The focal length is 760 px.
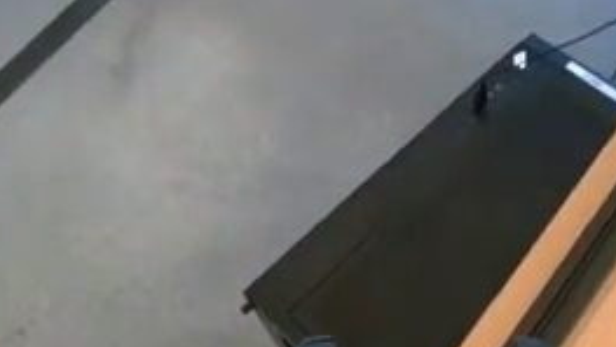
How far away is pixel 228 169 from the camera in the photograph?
1501 millimetres

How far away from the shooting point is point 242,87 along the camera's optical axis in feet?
5.27

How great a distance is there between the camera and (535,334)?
336 mm

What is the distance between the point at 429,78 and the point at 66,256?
788mm

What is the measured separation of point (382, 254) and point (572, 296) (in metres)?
0.44

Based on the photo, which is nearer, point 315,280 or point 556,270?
point 556,270

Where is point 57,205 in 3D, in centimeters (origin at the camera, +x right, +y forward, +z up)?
(-48.9, 152.3, -6.6)

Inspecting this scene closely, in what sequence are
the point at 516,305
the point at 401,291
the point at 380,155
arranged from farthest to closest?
the point at 380,155, the point at 401,291, the point at 516,305

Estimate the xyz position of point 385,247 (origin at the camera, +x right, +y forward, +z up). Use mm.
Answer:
(82, 784, -78)

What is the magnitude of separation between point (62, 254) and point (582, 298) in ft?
4.15

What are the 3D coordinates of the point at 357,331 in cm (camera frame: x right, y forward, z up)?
(4.9, 73.8, -15.7)

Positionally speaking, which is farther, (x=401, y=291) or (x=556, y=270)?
(x=401, y=291)

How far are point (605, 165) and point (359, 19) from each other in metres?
1.32

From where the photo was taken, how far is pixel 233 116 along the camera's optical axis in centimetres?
157.2

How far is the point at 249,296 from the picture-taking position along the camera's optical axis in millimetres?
787

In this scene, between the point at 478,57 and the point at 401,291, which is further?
the point at 478,57

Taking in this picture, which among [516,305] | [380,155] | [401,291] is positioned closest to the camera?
[516,305]

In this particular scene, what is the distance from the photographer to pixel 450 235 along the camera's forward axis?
2.547 ft

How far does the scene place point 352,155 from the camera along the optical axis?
57.96 inches

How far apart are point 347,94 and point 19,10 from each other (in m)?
0.83

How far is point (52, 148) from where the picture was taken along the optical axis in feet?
5.26

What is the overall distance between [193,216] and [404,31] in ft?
1.93

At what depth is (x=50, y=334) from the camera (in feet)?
4.50
